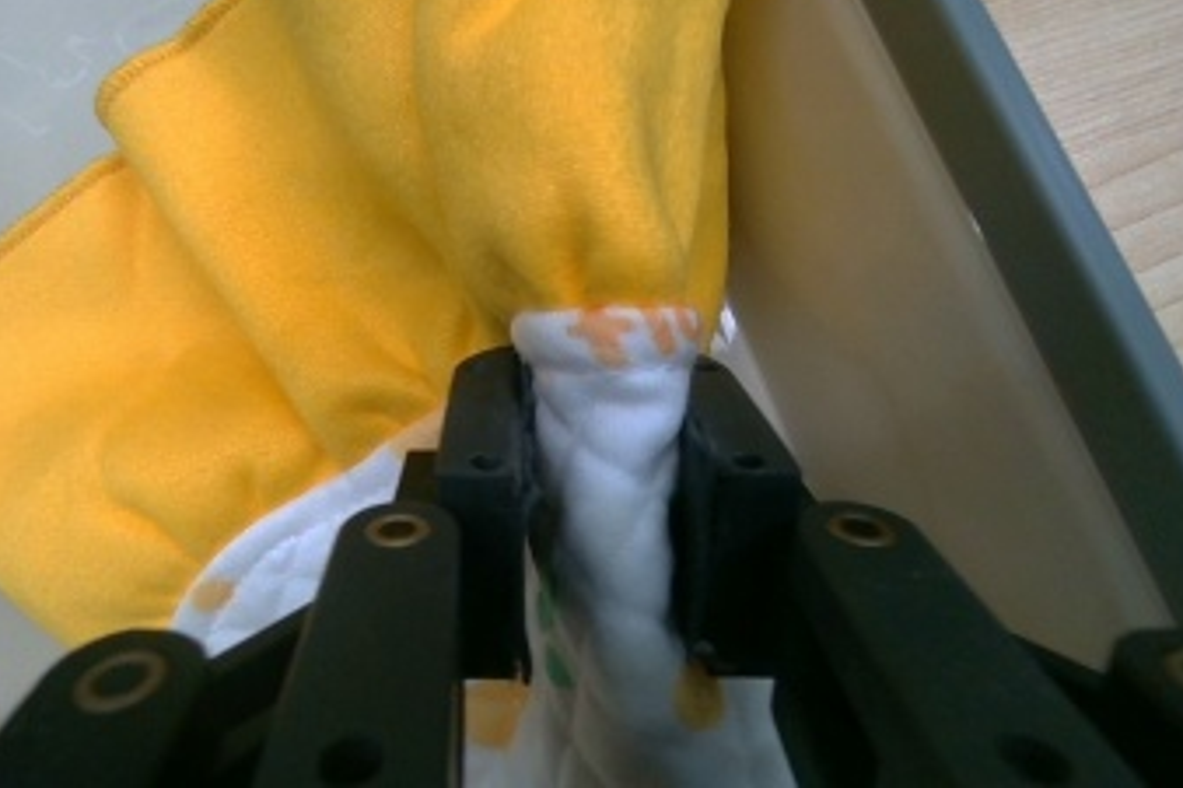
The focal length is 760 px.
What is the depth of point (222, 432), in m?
0.124
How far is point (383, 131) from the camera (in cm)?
8.7
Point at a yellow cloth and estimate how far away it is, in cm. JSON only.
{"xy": [418, 162], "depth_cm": 8.6}
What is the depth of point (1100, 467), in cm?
8.3
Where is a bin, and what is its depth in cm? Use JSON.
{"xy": [946, 351], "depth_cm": 10.1}
